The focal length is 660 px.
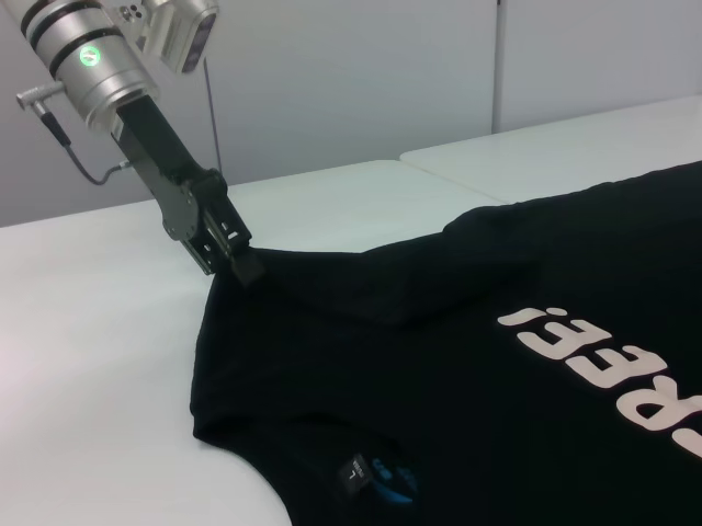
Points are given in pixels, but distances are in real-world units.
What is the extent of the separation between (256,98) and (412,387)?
0.581 m

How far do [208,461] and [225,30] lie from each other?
62.4 cm

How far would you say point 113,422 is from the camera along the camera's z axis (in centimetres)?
37.8

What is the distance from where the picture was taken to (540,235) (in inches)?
22.99

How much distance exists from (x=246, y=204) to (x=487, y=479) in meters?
0.480

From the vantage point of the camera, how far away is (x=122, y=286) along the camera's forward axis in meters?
0.546

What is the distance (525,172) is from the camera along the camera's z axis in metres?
0.777

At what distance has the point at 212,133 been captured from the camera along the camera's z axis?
86.7 centimetres

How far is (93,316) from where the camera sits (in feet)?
1.641

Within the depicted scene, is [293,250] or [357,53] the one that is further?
[357,53]

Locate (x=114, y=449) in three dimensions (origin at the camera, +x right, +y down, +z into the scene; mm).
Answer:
(-129, 98, 355)

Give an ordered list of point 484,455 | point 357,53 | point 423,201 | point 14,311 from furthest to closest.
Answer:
point 357,53
point 423,201
point 14,311
point 484,455

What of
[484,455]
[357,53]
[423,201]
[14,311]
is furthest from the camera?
[357,53]

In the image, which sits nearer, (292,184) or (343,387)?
(343,387)

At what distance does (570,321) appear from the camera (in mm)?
450

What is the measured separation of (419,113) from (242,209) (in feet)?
1.153

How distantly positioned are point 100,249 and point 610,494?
0.496 m

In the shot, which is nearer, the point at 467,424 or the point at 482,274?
the point at 467,424

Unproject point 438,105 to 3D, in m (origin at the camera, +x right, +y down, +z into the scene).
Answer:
(0.114, -0.227, 0.951)

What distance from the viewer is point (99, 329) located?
481mm

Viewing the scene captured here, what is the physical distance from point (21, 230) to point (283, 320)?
372mm

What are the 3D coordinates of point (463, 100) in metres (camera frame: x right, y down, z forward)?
(0.152, -0.237, 0.960)

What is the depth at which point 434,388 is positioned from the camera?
0.388 meters
